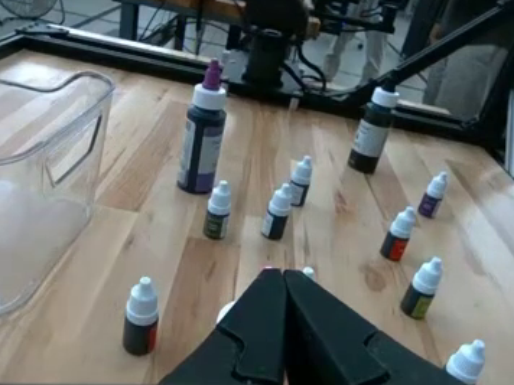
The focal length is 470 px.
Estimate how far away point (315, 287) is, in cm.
9.2
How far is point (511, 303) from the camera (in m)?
0.379
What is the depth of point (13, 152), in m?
0.434
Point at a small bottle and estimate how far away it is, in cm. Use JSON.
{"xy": [420, 293], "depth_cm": 33.1}
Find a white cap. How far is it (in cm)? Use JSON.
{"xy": [145, 300], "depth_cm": 24.9}
